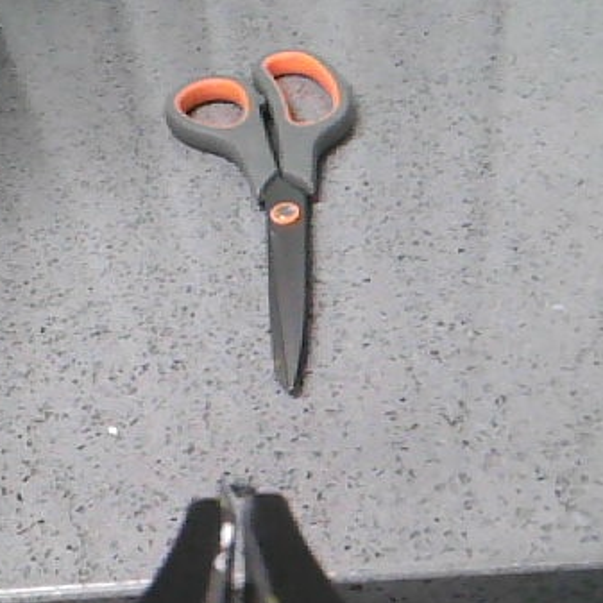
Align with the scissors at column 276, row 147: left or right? right
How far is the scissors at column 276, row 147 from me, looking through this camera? approx. 0.359m
